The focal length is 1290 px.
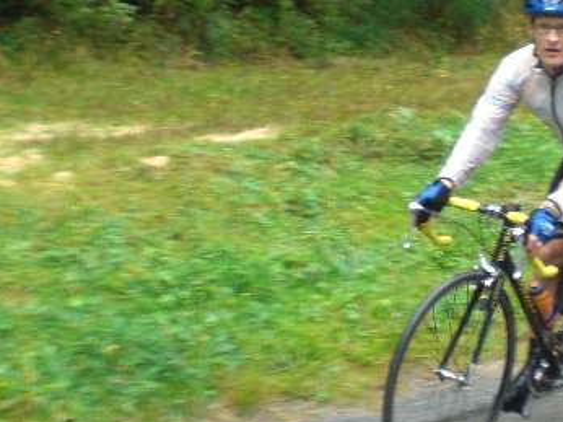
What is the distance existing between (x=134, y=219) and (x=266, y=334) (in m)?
2.04

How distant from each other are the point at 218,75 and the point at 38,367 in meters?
8.72

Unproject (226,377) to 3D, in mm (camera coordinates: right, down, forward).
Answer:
(-261, 802, 6340)

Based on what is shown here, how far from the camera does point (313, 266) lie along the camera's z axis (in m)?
8.03

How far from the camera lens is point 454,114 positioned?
12655 mm

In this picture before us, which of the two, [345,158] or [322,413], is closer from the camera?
[322,413]

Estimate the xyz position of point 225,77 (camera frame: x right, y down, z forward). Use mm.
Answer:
(-629, -1498, 14430)

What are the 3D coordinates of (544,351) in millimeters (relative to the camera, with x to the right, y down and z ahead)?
(1191, 634, 5821)

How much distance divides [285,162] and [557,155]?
270cm

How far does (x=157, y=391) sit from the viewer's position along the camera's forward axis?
19.9 ft

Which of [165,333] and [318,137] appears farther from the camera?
[318,137]

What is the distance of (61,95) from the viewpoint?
1281 centimetres

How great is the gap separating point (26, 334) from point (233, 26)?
9930 mm

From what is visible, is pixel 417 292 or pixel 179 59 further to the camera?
pixel 179 59

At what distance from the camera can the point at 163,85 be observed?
13.6 m

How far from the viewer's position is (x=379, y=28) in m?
17.5

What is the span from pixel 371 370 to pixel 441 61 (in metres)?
10.6

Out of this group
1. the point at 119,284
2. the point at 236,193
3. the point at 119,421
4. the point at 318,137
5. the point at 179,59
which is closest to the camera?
the point at 119,421

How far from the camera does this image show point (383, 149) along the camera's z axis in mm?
11065

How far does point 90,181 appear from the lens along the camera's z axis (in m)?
9.43

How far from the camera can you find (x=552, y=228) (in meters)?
5.10

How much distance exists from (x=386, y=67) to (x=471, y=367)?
10.8 m

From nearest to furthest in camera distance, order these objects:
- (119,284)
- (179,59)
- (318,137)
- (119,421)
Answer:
(119,421) < (119,284) < (318,137) < (179,59)
